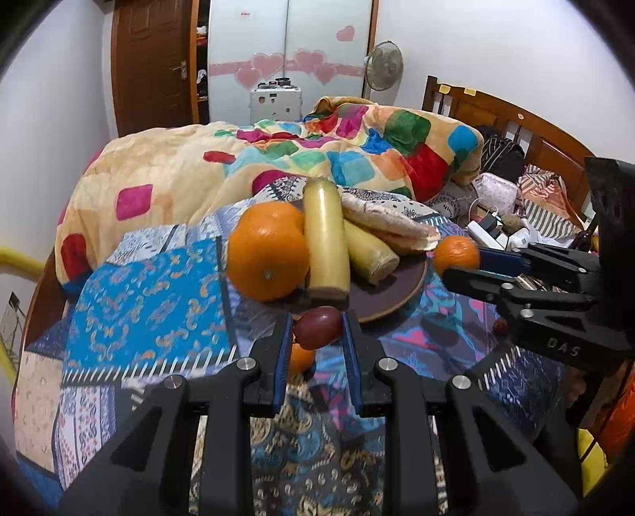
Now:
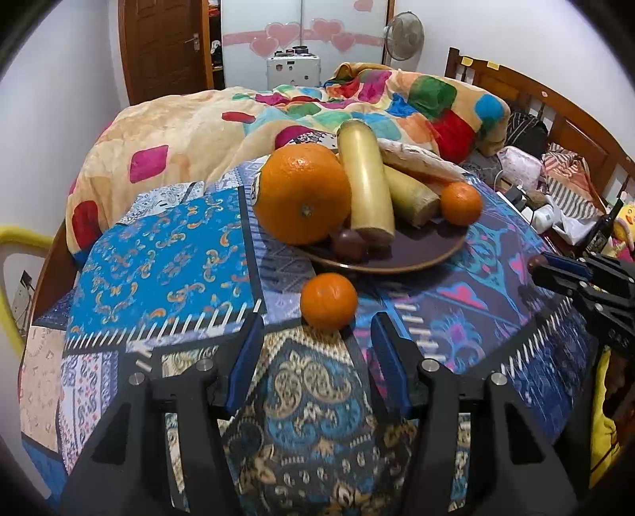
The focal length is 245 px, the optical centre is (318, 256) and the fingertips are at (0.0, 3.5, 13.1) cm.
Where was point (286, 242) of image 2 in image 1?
[254, 298]
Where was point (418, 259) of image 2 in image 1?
[372, 311]
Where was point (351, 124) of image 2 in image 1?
[316, 182]
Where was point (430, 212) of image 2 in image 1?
[385, 271]
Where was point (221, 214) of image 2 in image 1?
[201, 265]
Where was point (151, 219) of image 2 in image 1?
[137, 265]
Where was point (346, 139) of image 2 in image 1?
[310, 199]
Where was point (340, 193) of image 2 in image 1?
[298, 259]
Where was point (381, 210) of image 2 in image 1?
[337, 272]
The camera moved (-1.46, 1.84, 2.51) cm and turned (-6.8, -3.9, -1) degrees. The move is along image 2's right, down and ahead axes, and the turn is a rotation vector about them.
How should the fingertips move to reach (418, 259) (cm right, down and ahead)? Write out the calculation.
Match in image 1: (372, 311)
Lens distortion: too large to triangulate
Depth by eye ≈ 15.9 cm
Right of the camera ≈ 6.9 cm
Down from the camera ≈ 0.2 cm
From the fingertips = (right, down, depth) - fingertips = (6.9, 0.2, 15.9) - (0.0, 3.5, 13.1) = (6.9, -3.3, 2.8) cm
Is that point where the fingertips would close? no
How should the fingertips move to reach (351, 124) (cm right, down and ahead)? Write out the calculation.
Match in image 1: (316, 182)
Lens distortion: too large to triangulate
Depth by eye ≈ 18.8 cm
Right of the camera ≈ 2.8 cm
Down from the camera ≈ -11.4 cm
From the fingertips = (right, down, depth) - fingertips = (2.8, -11.4, 18.8) - (0.0, 3.5, 13.1) = (2.8, -14.9, 5.7) cm
Is that point where the fingertips would close? no
